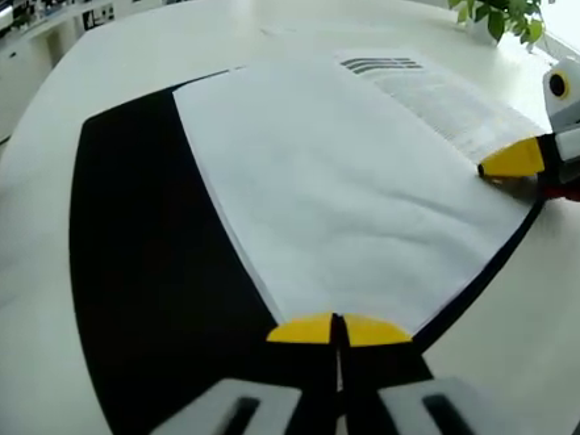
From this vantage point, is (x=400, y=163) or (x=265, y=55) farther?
(x=265, y=55)

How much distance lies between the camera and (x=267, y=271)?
14.1cm

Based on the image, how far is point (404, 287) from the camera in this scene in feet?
0.434

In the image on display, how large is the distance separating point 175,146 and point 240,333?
0.492 feet

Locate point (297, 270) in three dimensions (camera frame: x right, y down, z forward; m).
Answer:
(0.004, 0.027, 0.141)

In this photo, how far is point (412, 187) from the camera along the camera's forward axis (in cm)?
17.1

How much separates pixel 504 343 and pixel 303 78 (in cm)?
28.9

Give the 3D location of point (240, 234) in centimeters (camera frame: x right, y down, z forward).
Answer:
(-2.8, 1.0, 15.4)

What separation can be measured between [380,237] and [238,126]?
0.461 ft

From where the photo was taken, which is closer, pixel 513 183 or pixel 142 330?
pixel 142 330

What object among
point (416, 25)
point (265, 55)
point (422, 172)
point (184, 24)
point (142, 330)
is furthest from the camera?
point (416, 25)

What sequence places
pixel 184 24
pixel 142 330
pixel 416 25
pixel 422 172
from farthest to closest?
1. pixel 416 25
2. pixel 184 24
3. pixel 422 172
4. pixel 142 330

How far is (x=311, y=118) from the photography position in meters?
0.218

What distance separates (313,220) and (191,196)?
0.080 metres

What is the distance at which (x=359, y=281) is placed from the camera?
13.6cm

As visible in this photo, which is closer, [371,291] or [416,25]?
[371,291]

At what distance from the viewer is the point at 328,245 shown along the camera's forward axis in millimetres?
149

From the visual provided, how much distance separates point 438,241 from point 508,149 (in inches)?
3.51

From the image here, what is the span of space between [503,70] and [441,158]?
0.477 metres

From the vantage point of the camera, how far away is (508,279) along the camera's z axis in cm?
13.4

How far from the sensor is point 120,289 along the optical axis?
0.432 feet

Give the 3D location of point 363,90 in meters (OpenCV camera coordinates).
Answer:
(0.071, -0.127, 0.248)

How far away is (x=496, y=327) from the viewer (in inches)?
4.58
